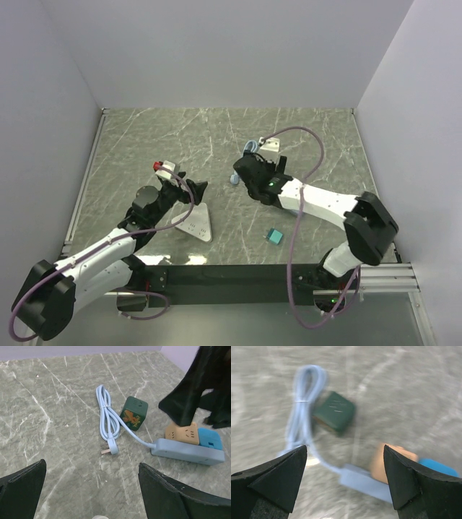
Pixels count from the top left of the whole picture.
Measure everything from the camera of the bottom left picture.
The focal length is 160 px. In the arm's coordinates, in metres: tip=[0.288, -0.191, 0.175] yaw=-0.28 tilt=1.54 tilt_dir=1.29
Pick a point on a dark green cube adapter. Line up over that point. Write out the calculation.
Dark green cube adapter: pixel (134, 414)
Spot straight below the gripper: (73, 512)
Gap right in the picture ~ 0.112 m
Gap up in the picture ~ 0.214 m
Picture right, in the arm's axes = (cos(yaw), sin(yaw)) = (cos(-0.28), sin(-0.28)) = (0.961, -0.276)
Picture up, in the arm's axes = (-sin(yaw), cos(yaw)) = (0.276, 0.961)
Move = gap right * picture right + gap up * picture up = 0.112 * (0.961, -0.276) + 0.214 * (0.276, 0.961) = (0.167, 0.175) m
Goal = tip + move = (0.288, -0.191) + (0.167, 0.175) = (0.455, -0.016) m
Distance to move = sqrt(0.167**2 + 0.175**2) = 0.242 m
Lined up before moving (within 0.02 m)? 0.242 >= 0.02, so no
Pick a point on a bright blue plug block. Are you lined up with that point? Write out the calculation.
Bright blue plug block: pixel (211, 439)
Spot straight below the gripper: (73, 512)
Gap right in the picture ~ 0.312 m
Gap up in the picture ~ 0.181 m
Picture right, in the arm's axes = (cos(yaw), sin(yaw)) = (cos(-0.28), sin(-0.28)) = (0.961, -0.276)
Picture up, in the arm's axes = (-sin(yaw), cos(yaw)) = (0.276, 0.961)
Move = gap right * picture right + gap up * picture up = 0.312 * (0.961, -0.276) + 0.181 * (0.276, 0.961) = (0.350, 0.088) m
Goal = tip + move = (0.288, -0.191) + (0.350, 0.088) = (0.638, -0.103) m
Distance to move = sqrt(0.350**2 + 0.088**2) = 0.361 m
Lined up (within 0.02 m)? 0.361 >= 0.02, so no
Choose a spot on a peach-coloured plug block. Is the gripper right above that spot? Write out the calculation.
Peach-coloured plug block: pixel (181, 432)
Spot straight below the gripper: (73, 512)
Gap right in the picture ~ 0.220 m
Gap up in the picture ~ 0.173 m
Picture right, in the arm's axes = (cos(yaw), sin(yaw)) = (cos(-0.28), sin(-0.28)) = (0.961, -0.276)
Picture up, in the arm's axes = (-sin(yaw), cos(yaw)) = (0.276, 0.961)
Move = gap right * picture right + gap up * picture up = 0.220 * (0.961, -0.276) + 0.173 * (0.276, 0.961) = (0.259, 0.106) m
Goal = tip + move = (0.288, -0.191) + (0.259, 0.106) = (0.547, -0.085) m
Distance to move = sqrt(0.259**2 + 0.106**2) = 0.280 m
Lined up (within 0.02 m)? 0.280 >= 0.02, so no
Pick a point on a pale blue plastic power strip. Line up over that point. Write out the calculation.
Pale blue plastic power strip: pixel (187, 452)
Spot straight below the gripper: (73, 512)
Gap right in the picture ~ 0.233 m
Gap up in the picture ~ 0.134 m
Picture right, in the arm's axes = (cos(yaw), sin(yaw)) = (cos(-0.28), sin(-0.28)) = (0.961, -0.276)
Picture up, in the arm's axes = (-sin(yaw), cos(yaw)) = (0.276, 0.961)
Move = gap right * picture right + gap up * picture up = 0.233 * (0.961, -0.276) + 0.134 * (0.276, 0.961) = (0.261, 0.064) m
Goal = tip + move = (0.288, -0.191) + (0.261, 0.064) = (0.549, -0.127) m
Distance to move = sqrt(0.261**2 + 0.064**2) = 0.269 m
Lined up before moving (within 0.02 m)? 0.269 >= 0.02, so no
